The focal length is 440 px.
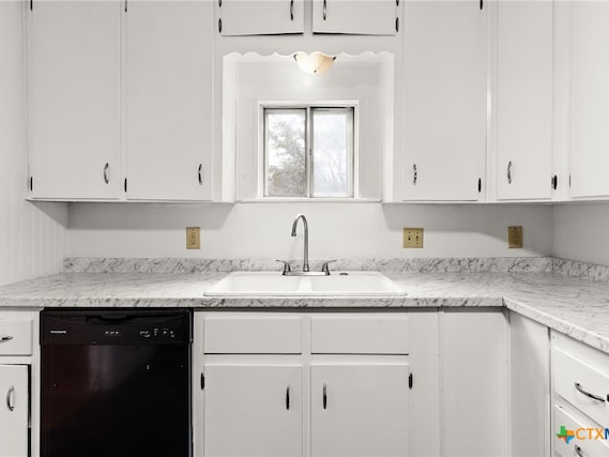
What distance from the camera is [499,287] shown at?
1866 mm

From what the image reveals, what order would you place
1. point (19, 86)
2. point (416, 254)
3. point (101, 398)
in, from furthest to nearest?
point (416, 254) → point (19, 86) → point (101, 398)

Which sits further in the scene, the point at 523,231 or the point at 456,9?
the point at 523,231

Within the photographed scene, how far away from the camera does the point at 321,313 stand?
1.67 metres

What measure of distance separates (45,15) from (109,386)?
1.64 meters

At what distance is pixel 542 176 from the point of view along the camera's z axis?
1.87 m

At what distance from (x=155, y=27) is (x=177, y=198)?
0.77 metres

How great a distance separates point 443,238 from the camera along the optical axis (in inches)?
92.5

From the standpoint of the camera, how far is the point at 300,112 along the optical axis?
2.40m

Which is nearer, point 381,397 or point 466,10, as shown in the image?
point 381,397

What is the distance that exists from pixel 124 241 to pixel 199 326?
937 mm

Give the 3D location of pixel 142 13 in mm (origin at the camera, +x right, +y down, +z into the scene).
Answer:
(-722, -961, 1987)

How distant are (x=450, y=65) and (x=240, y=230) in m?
1.28

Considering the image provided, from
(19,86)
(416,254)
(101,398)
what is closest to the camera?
(101,398)

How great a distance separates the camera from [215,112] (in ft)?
6.56

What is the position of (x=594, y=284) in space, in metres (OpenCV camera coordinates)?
(1.26, 0.24, 1.93)

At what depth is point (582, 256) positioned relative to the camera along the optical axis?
2112mm

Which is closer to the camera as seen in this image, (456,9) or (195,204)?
(456,9)

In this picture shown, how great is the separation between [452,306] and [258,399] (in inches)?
31.7

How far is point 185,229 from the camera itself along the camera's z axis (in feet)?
7.70

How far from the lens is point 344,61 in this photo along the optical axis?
2297 millimetres

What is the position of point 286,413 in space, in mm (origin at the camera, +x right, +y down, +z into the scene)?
(-68, 689, 1654)

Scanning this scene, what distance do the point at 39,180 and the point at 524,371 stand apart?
2146 millimetres
